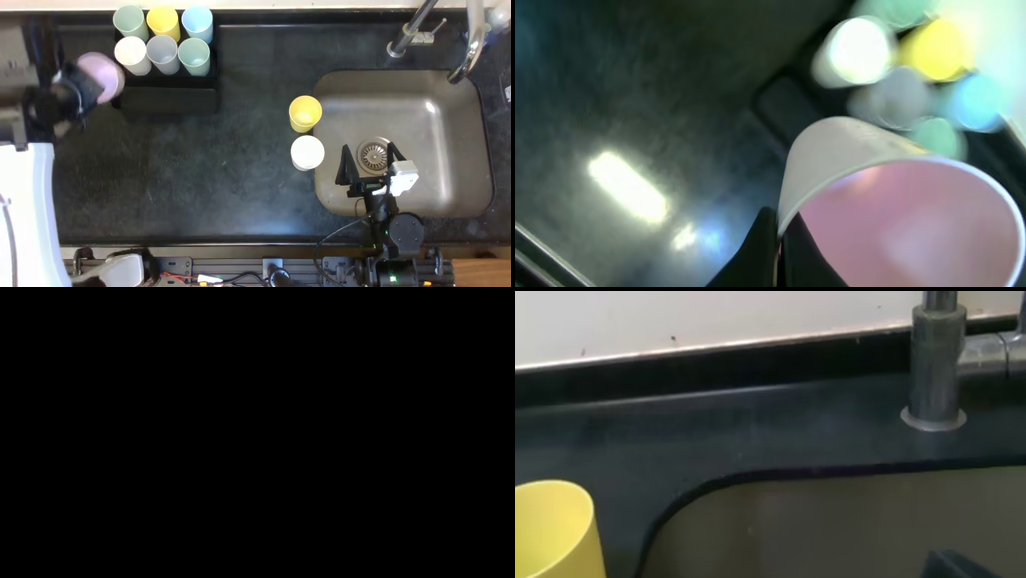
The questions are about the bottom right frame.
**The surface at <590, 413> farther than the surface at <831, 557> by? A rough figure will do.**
~0.07 m

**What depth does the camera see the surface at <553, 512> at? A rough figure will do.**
~0.26 m

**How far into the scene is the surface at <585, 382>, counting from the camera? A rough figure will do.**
~0.50 m

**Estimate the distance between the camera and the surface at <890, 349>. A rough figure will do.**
~0.49 m

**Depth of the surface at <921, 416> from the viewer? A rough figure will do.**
~0.43 m

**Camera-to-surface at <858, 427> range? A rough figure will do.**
~0.43 m

